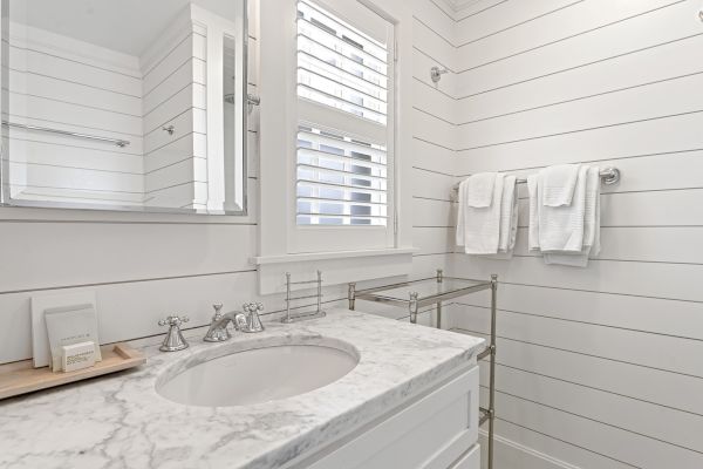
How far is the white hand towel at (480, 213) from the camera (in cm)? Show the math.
Opposite edges: (482, 172), (476, 254)
Physical size ≈ 35.3 cm
Size in pixels = √((482 - 476)² + (254 - 172)²) = 82 px
Focal length ≈ 380 px
Depth = focal length × physical size / size in pixels = 380 × 35.3 / 82 = 163.6 cm
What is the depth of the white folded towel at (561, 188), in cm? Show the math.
Opposite edges: (560, 165), (560, 207)
Physical size ≈ 15.8 cm
Size in pixels = 207 - 165 = 42 px
Depth = focal length × physical size / size in pixels = 380 × 15.8 / 42 = 143.0 cm
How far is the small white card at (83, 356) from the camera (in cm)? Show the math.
Opposite edges: (61, 360), (100, 351)
Physical size ≈ 7.2 cm
Size in pixels = √((100 - 61)² + (360 - 351)²) = 40 px
Depth = focal length × physical size / size in pixels = 380 × 7.2 / 40 = 68.4 cm
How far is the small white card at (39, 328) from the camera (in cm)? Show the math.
Opposite edges: (48, 291), (48, 365)
Physical size ≈ 14.1 cm
Size in pixels = 365 - 291 = 74 px
Depth = focal length × physical size / size in pixels = 380 × 14.1 / 74 = 72.4 cm
